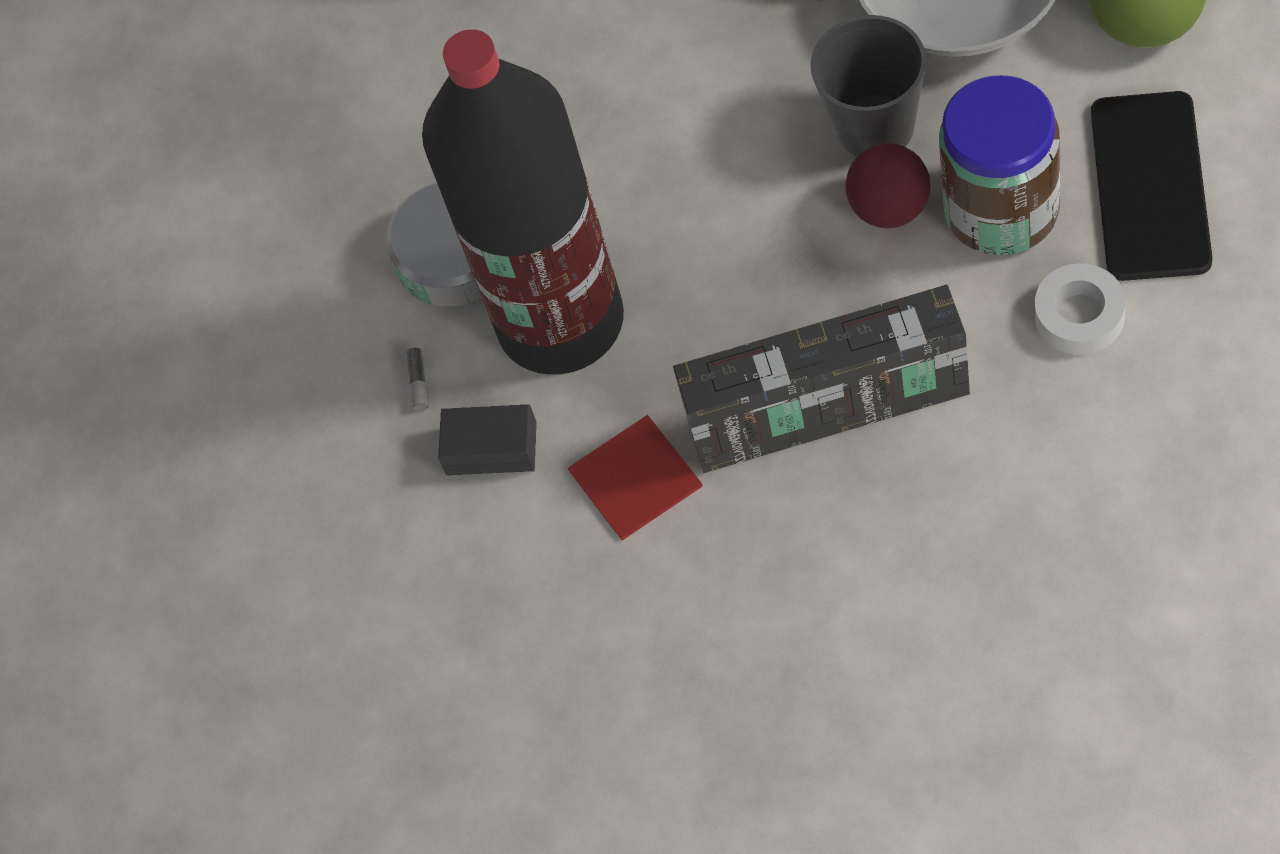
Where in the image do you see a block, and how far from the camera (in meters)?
(487, 439), 1.726 meters

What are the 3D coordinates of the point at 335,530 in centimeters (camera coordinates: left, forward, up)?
(20.0, 174.3, -6.8)

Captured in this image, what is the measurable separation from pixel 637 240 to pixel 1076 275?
0.979ft

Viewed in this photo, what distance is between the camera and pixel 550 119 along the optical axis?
5.147 ft

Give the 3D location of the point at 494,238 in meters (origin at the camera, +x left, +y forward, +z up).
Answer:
(0.089, 1.620, 0.115)

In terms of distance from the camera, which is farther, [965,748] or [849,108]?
[849,108]

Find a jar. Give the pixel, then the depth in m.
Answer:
(1000, 165), 1.671 m

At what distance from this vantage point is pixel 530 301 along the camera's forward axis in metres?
1.686

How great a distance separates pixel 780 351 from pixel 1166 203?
0.295 metres

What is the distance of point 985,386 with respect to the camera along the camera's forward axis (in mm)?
1724

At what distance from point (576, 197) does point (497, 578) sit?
10.15 inches

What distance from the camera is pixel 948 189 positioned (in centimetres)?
172.7

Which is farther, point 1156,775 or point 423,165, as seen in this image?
point 423,165

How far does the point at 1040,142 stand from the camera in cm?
167.4

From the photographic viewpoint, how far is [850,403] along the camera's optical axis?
1691 mm

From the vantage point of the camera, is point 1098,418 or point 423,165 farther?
point 423,165

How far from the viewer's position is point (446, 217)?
5.905 feet

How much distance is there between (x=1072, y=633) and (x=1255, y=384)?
0.683ft

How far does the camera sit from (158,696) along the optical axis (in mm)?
1706
